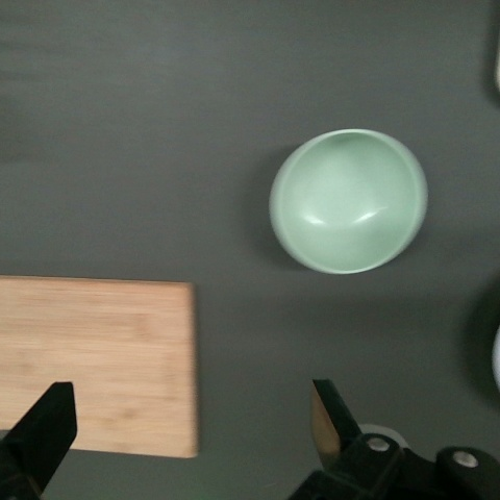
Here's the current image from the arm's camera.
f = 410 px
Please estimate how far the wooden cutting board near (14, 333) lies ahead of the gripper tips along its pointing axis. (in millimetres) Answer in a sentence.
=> Ignoring sideways offset, the wooden cutting board near (14, 333) is ahead of the fingertips along the gripper's pointing direction by 326 mm.
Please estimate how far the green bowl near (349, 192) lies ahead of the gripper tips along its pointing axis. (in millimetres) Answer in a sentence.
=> Ignoring sideways offset, the green bowl near (349, 192) is ahead of the fingertips along the gripper's pointing direction by 258 mm.
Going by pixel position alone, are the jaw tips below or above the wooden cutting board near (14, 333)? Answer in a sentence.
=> In the 2D image, the jaw tips are below the wooden cutting board near (14, 333).
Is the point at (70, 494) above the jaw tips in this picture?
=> No.
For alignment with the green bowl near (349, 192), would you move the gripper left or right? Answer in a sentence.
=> In this image, the green bowl near (349, 192) sits on the gripper's right.
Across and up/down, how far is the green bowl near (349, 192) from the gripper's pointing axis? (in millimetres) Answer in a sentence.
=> The sideways and vertical offset from the gripper's axis to the green bowl near (349, 192) is 142 mm right and 104 mm up.
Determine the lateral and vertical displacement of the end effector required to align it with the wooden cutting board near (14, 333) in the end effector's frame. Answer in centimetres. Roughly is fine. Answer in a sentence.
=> The alignment correction needed for the wooden cutting board near (14, 333) in gripper coordinates is 24 cm left and 6 cm down.
